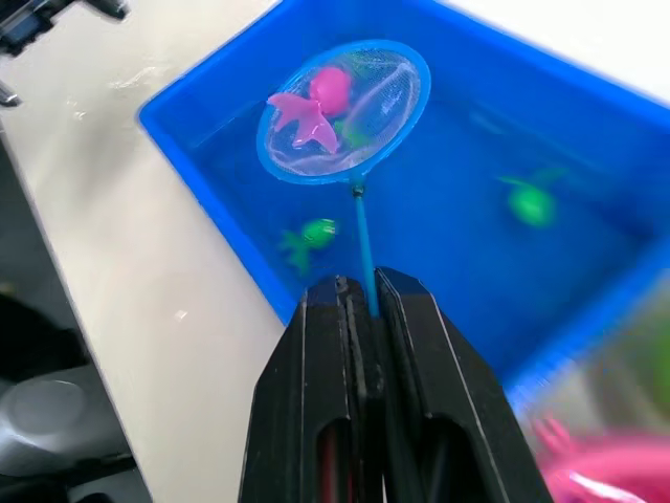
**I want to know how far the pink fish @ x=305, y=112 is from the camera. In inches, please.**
About 7.2 inches

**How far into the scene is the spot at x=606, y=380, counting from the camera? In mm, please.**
About 194 millimetres

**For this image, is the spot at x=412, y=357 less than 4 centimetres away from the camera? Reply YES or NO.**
NO

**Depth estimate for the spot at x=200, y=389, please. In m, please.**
About 0.268 metres

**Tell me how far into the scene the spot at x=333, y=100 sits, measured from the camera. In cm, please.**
About 17.8 centimetres

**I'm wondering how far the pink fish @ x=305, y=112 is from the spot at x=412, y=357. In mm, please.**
About 144 millimetres

